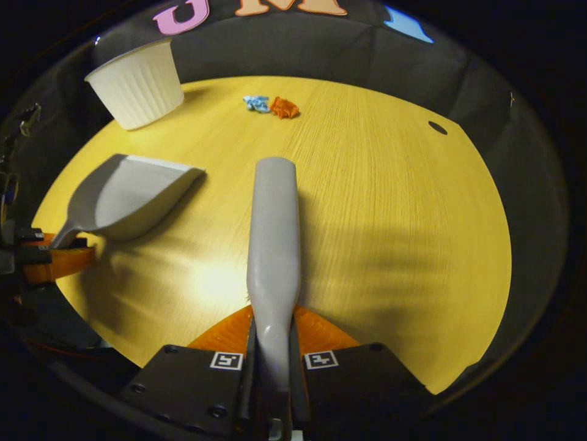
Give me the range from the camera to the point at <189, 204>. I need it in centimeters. It's roughly 20.4 centimetres from the lens.
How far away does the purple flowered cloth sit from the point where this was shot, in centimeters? No purple flowered cloth in view, so I can't say.
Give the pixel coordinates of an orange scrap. <284, 108>
